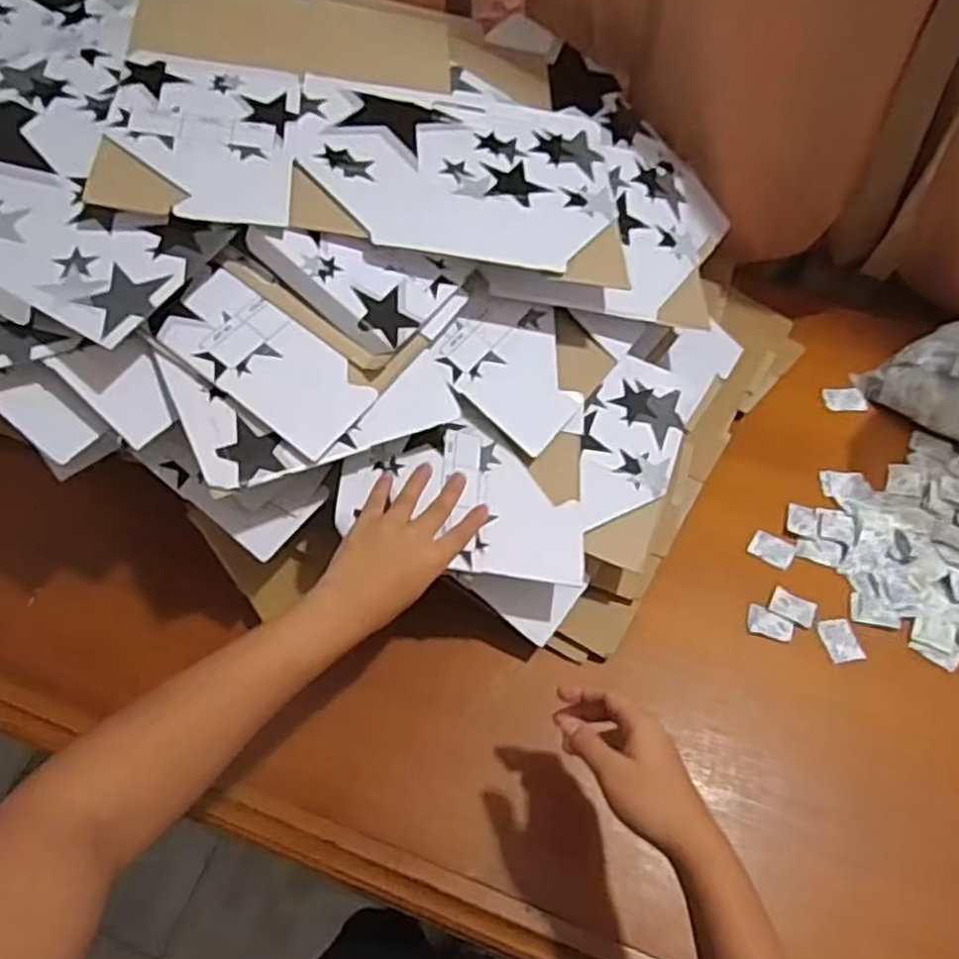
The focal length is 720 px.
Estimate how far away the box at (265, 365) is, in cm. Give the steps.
Opposite edges: (182, 295), (350, 428)
True size ≈ 15.9 cm
Size in pixels = √((350 − 182)² + (428 − 295)²) = 214 px
Depth = focal length × true size ÷ size in pixels = 720 × 15.9 ÷ 214 = 53.5 cm
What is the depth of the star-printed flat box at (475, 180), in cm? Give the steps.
Opposite edges: (295, 150), (614, 202)
True size ≈ 27.2 cm
Size in pixels = √((614 − 295)² + (202 − 150)²) = 323 px
Depth = focal length × true size ÷ size in pixels = 720 × 27.2 ÷ 323 = 60.6 cm
